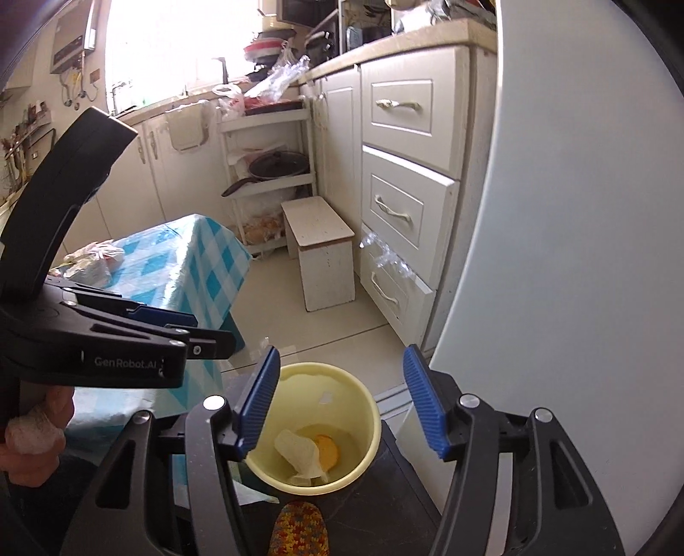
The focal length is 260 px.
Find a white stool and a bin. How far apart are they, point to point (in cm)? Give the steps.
White stool: pixel (321, 261), depth: about 79.9 cm
Bin: pixel (355, 397), depth: about 42.4 cm
Offset across the image: about 28.3 cm
Depth offset = 79.9 - 42.4 = 37.5 cm
Distance = sqrt(offset across the image^2 + depth offset^2) = sqrt(28.3^2 + 37.5^2) = 47.0 cm
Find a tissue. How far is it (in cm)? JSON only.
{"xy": [299, 456], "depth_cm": 44.3}
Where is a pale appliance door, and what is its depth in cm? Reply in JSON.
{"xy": [556, 256], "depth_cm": 12.8}
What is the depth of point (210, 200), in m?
1.134
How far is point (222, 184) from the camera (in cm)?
111.5
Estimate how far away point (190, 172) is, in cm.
100.3
